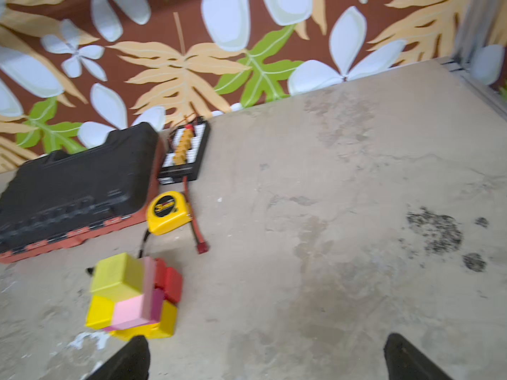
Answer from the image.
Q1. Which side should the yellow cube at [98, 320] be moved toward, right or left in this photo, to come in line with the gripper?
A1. right

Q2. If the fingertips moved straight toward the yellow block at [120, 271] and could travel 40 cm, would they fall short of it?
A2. no

